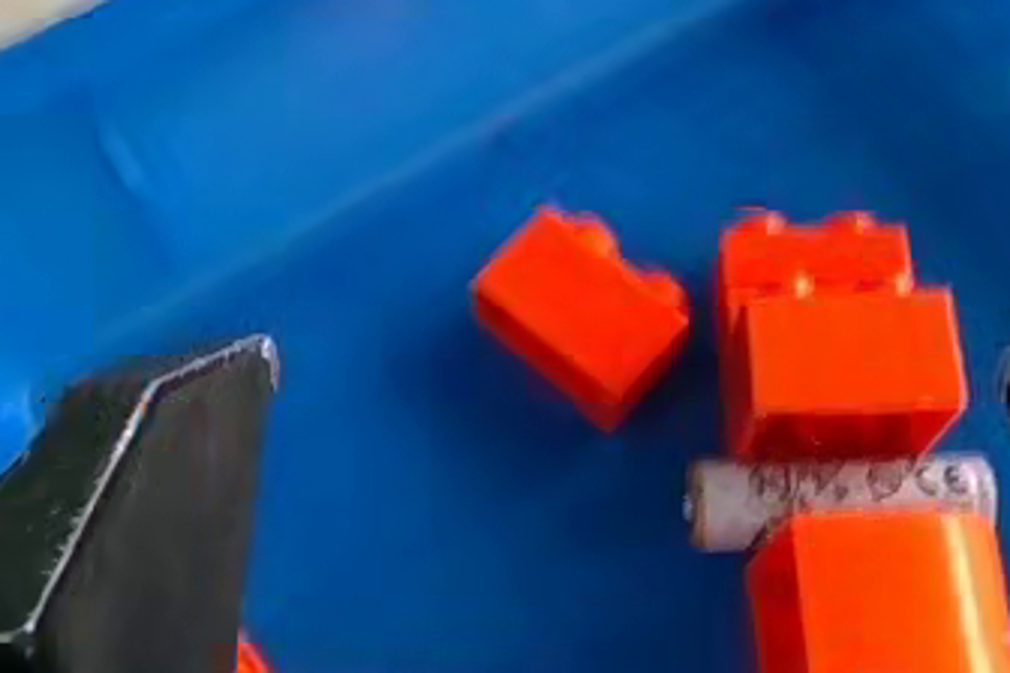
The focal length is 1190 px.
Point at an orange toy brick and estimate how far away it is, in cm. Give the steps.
Position in the image: (596, 322)
Edges: (509, 243), (658, 374)
Size in the image = sqrt((658 - 509)^2 + (374 - 243)^2) = 198 px
Real size ≈ 3.2 cm
Depth = focal length * real size / size in the image = 1190 * 3.2 / 198 = 19.2 cm
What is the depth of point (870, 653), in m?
0.147
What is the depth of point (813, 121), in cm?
22.1
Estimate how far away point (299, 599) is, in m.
0.188
